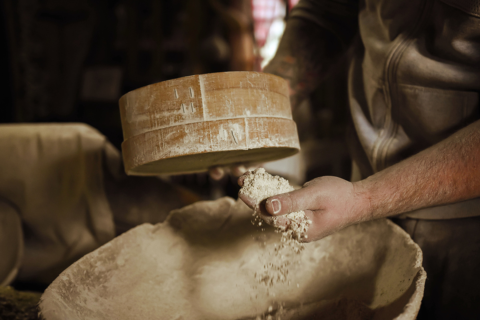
Tip to tip, the wooden sieve measures about 24.0 cm.
